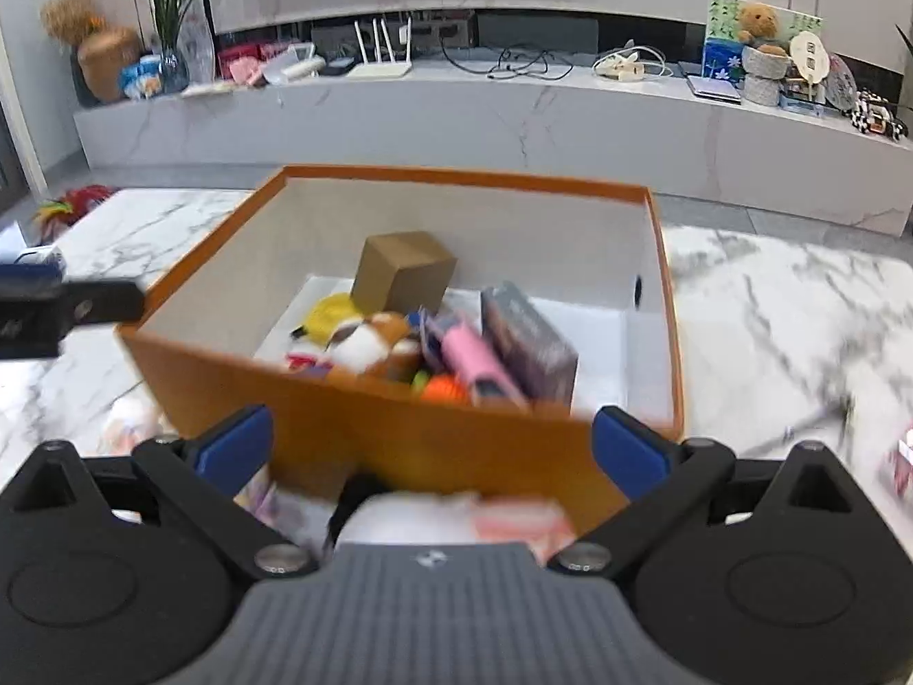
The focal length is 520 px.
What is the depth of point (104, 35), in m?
1.733
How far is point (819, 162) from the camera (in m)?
1.187
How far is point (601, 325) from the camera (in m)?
0.412
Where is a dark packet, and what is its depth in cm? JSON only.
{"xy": [527, 345], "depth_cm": 30.3}
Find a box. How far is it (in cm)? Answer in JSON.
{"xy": [373, 435], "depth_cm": 23.8}
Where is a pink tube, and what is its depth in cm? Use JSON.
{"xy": [477, 361], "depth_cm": 29.2}
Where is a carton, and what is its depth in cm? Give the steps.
Position in the image: (404, 271)
Opposite edges: (355, 276), (454, 270)
Apparent size = sqrt((454 - 355)**2 + (276 - 270)**2) = 99 px
True size ~ 7.7 cm
Distance = focal length * true size / apparent size = 520 * 7.7 / 99 = 40.4 cm
